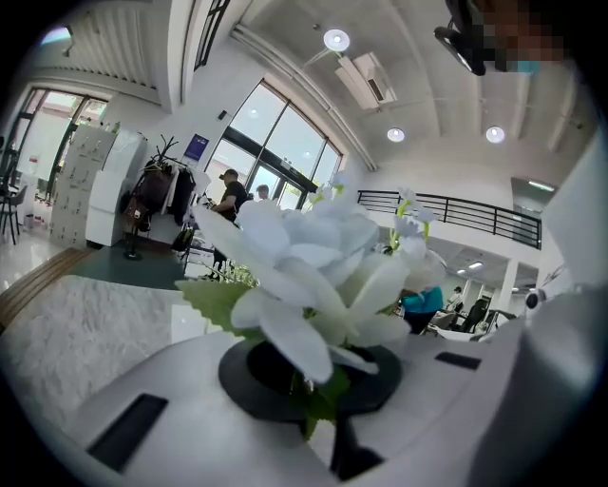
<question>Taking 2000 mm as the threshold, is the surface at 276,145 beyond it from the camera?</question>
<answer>Yep</answer>
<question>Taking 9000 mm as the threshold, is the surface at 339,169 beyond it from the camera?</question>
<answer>Nope</answer>
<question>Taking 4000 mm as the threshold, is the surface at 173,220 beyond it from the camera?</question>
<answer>Nope</answer>
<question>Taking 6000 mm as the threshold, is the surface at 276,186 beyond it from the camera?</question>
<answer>Nope</answer>
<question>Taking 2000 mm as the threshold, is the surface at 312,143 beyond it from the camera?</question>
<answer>Yep</answer>
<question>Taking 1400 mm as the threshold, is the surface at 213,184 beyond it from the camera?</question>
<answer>Yep</answer>
